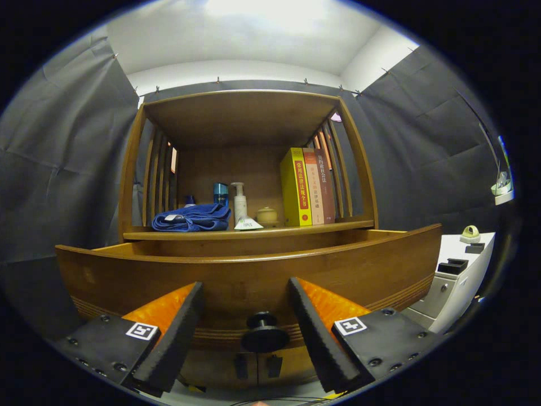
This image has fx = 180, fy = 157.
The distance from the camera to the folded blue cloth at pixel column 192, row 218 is 41.1cm.
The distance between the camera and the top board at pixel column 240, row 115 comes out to 50.7cm.
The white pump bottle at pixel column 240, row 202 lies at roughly 64.9cm from the camera.
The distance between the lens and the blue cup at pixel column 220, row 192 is 62.9cm.
